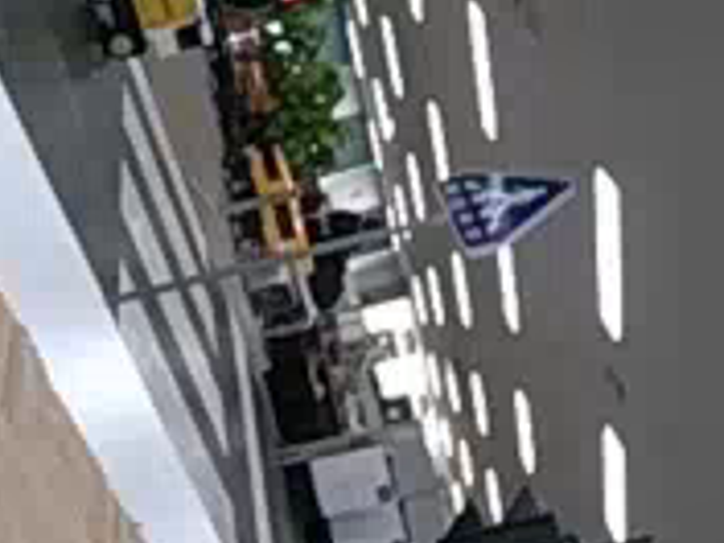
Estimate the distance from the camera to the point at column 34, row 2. around 4.09 m
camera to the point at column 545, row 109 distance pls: around 6.17 m
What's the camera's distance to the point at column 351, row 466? around 9.00 m
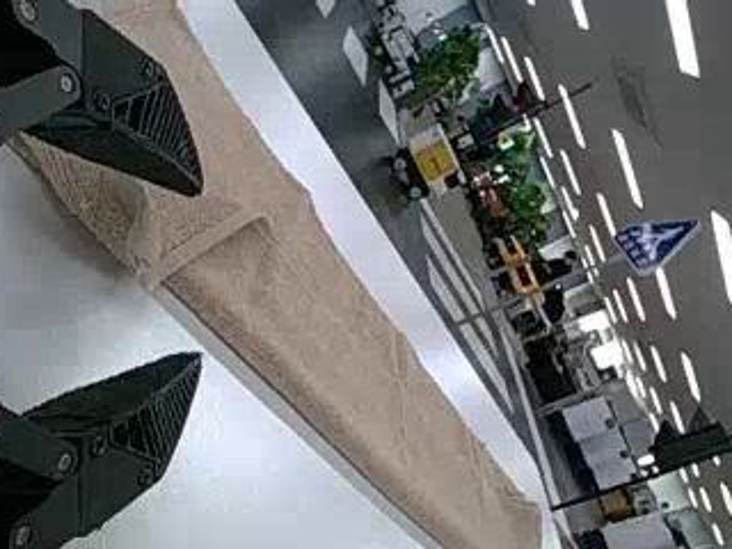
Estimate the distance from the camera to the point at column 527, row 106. around 6.46 m
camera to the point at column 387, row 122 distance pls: around 6.97 m
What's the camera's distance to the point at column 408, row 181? around 5.93 m
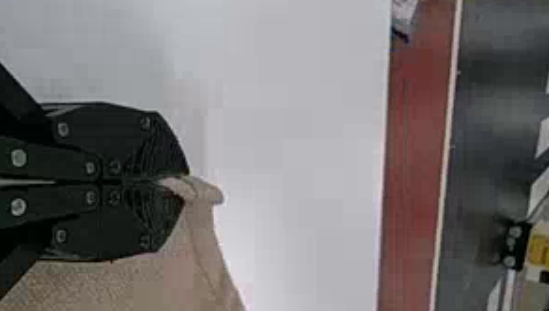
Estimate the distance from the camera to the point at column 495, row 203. around 4.17 m
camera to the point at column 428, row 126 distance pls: around 2.58 m
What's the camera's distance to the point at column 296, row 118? around 0.34 m
